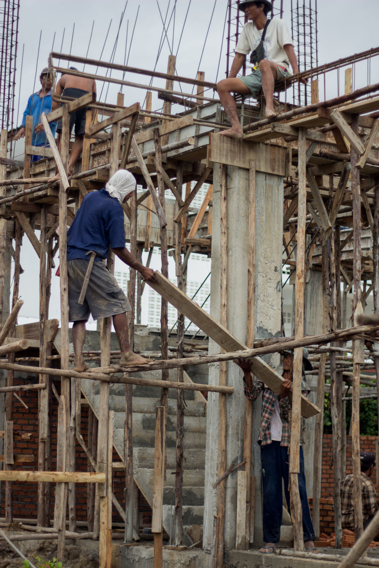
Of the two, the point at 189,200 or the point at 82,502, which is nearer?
the point at 189,200

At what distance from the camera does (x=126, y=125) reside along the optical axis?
19065 mm

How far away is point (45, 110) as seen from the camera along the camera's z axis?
78.3 feet

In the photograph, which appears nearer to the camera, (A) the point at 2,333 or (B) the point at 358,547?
(B) the point at 358,547

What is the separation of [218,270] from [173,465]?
5.20 meters

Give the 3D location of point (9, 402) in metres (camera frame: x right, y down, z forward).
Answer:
(-2.92, 1.94, 23.01)

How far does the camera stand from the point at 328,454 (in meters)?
33.4

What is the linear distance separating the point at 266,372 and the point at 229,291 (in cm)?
175

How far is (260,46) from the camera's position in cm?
1660

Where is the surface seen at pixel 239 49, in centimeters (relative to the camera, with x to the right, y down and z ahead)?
(60, -282, 1700)

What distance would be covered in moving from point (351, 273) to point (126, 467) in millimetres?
15031

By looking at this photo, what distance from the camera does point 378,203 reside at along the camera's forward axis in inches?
717

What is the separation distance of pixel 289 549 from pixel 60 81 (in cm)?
795

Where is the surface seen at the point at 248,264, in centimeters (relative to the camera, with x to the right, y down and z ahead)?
(66, -22, 1585)

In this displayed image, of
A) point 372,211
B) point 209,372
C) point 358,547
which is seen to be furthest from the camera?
point 372,211

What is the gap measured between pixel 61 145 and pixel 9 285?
10955 mm

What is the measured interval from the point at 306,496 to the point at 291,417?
39.2 inches

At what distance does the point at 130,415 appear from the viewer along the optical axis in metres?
17.3

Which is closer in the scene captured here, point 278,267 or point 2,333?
point 2,333

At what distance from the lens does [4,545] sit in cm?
1871

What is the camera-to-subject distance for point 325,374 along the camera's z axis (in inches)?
1028

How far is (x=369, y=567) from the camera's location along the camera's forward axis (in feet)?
41.0

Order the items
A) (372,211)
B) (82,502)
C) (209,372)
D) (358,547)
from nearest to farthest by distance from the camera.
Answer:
(358,547) < (209,372) < (372,211) < (82,502)
